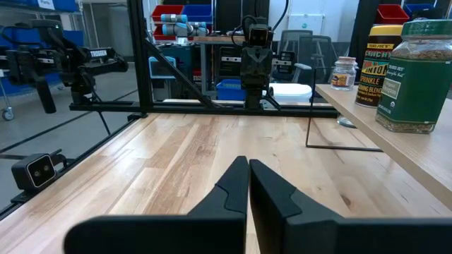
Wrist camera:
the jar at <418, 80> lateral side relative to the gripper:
right
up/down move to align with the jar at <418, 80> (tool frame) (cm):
up by 2.4
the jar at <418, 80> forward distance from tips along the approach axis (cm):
12.4
